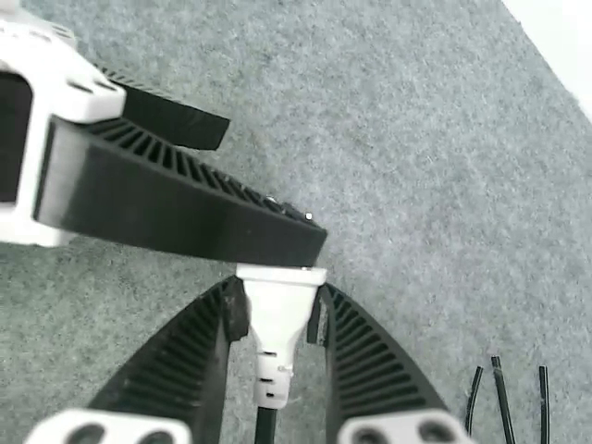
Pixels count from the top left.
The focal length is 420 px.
1. Does the point at column 495, row 320 appear closer to the camera than the point at column 34, row 126 in this picture?
No
2. what depth is the point at column 378, row 225 at
Answer in inches. Reply in plain English.
It's 11.6 inches away.
3. Please report the distance between the lens and the point at column 512, row 117. Answer in inches. Reply in plain English.
14.3 inches.
4. For the point at column 571, row 62 and the point at column 197, row 368, which is farther from the camera? Reply in plain English.
I think the point at column 571, row 62.
5. 6 inches — is the point at column 490, row 351 closer than that to the camera?
No
6. Based on this photo, what's the distance between the point at column 490, row 351 and the point at column 34, row 126 (inches)? Reply in plain English.
Best guess: 12.0 inches.
